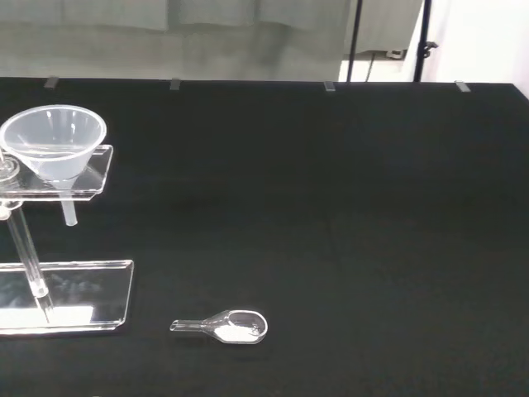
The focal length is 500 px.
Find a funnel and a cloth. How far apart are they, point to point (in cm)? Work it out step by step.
Funnel: pixel (54, 140), depth ≈ 48.9 cm
Cloth: pixel (347, 215), depth ≈ 73.8 cm
Offset in the image plane ≈ 33.2 cm
Depth offset = 73.8 - 48.9 = 24.9 cm
Distance = √(offset in the image plane² + depth offset²) = √(33.2² + 24.9²) = 41.5 cm
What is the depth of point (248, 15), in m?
1.248
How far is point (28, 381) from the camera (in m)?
0.511
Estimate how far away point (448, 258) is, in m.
0.683
